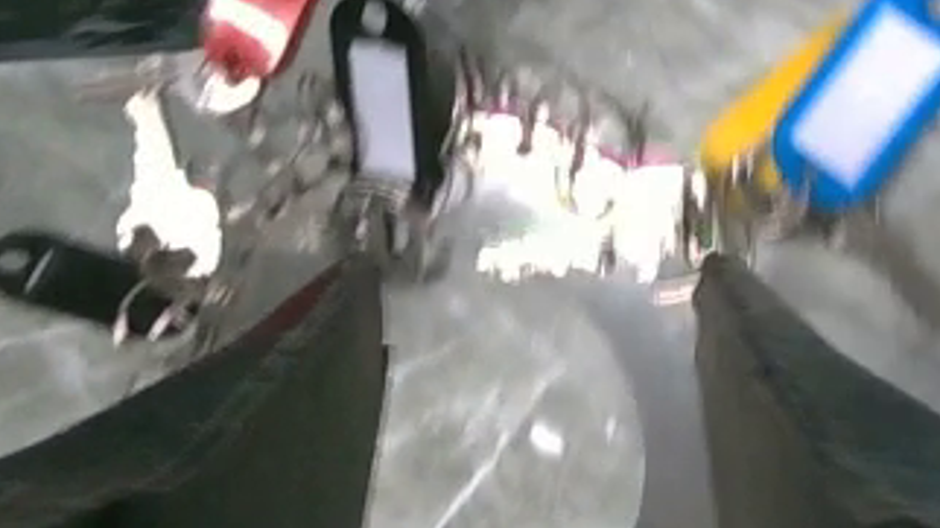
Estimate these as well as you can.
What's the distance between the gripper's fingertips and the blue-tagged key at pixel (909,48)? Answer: 94 millimetres
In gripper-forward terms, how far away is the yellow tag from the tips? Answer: 63 millimetres
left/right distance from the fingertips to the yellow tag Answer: right 37 millimetres
